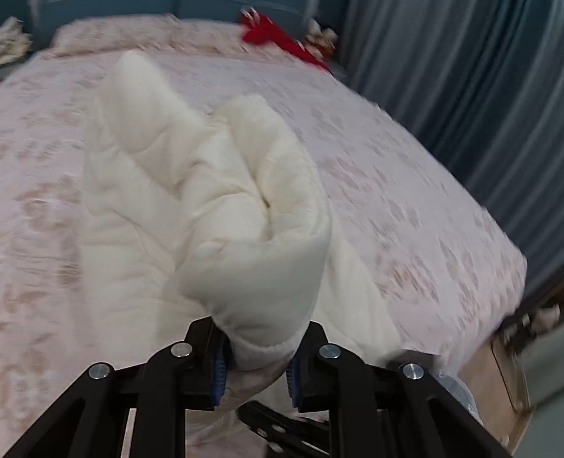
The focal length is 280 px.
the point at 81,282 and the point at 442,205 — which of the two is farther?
the point at 442,205

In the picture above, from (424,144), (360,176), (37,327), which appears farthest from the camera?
(424,144)

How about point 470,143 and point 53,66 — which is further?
point 470,143

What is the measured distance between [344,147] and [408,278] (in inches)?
17.05

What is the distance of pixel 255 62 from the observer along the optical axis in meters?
1.229

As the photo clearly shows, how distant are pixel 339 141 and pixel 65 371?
0.802m

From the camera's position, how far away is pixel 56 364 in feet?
0.637

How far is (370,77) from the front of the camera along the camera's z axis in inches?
68.23

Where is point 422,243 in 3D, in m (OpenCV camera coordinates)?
(0.300, 0.031, 0.535)

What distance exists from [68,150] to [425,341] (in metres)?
0.740

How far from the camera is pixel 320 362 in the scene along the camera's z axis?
75 millimetres

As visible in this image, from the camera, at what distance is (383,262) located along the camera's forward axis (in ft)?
1.491

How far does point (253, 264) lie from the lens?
0.073m

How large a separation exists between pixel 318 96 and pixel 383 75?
38.44 inches

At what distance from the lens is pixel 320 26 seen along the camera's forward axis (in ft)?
6.099

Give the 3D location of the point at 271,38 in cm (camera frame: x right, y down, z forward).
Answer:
(-3.8, -110.8, 132.9)

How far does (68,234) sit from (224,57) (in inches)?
47.76

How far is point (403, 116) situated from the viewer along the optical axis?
1584 millimetres

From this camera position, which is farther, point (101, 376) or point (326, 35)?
point (326, 35)

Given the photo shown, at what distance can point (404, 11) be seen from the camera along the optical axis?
131.9 centimetres

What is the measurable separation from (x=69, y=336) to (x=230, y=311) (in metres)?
0.282

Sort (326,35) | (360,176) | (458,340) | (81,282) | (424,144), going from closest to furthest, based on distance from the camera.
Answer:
1. (81,282)
2. (458,340)
3. (360,176)
4. (424,144)
5. (326,35)

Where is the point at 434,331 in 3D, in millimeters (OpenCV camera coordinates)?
(254, 166, 381)
